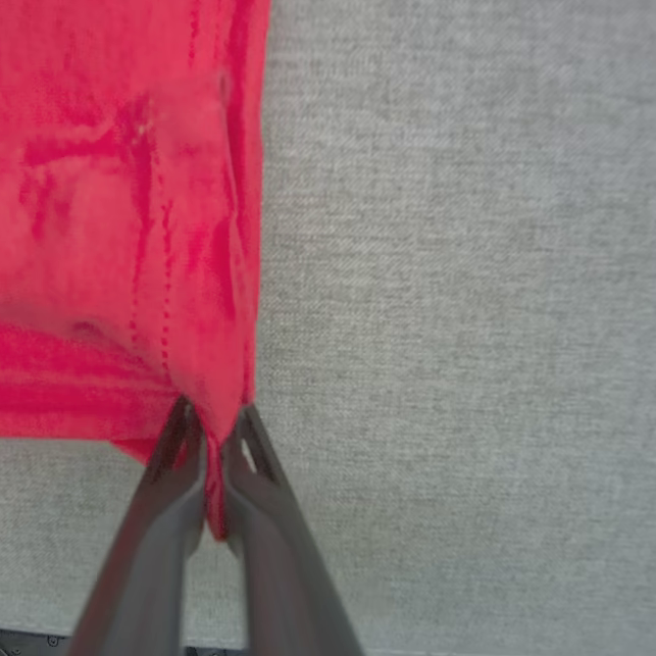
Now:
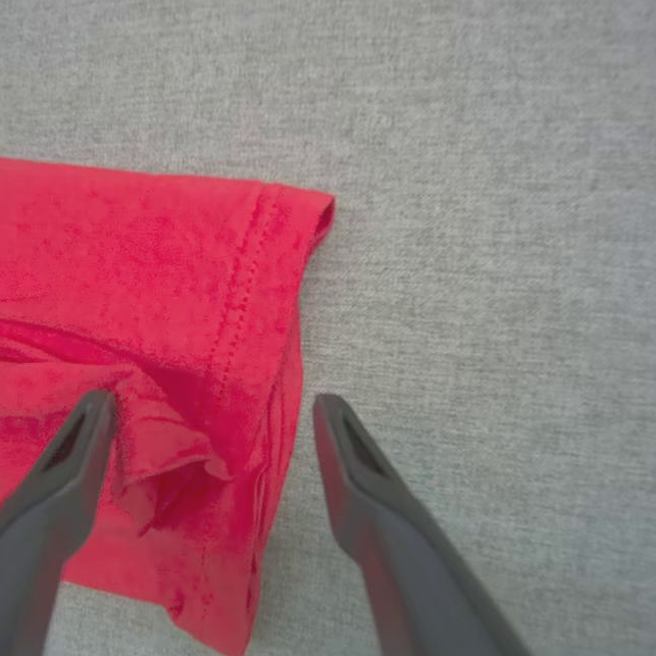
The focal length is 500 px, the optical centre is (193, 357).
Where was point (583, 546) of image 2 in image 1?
[551, 341]
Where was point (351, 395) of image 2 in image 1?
[321, 204]
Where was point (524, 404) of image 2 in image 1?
[500, 198]
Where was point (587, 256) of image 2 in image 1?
[561, 31]
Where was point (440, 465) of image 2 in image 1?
[416, 274]
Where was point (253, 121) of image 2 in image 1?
out of view
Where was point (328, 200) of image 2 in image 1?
out of view
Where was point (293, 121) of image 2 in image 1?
out of view
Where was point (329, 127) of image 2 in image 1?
out of view
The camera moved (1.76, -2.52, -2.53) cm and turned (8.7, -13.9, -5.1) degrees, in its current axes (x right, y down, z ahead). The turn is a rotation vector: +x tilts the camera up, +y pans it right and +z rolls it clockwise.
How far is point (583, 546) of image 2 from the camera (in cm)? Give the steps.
Same point in image 1: (551, 341)
Lens distortion: too large to triangulate
Depth by eye ≈ 12.1 cm
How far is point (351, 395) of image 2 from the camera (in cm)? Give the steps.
Same point in image 1: (321, 204)
Lens distortion: small
Corrected for the turn = (321, 204) rotated by (-8.7, 13.9, 5.1) degrees = (466, 291)
Parallax in x = 466 − 351 = 115 px
Pixels from centre = 466 − 193 = 273 px
Depth = (focal length × move right − pixels from centre × move ahead) ÷ parallax = (500 × 1.76 − 273 × (-2.53)) ÷ 115 = (880 − (-690.69)) ÷ 115 = 1570.69 ÷ 115 = 13.7 cm
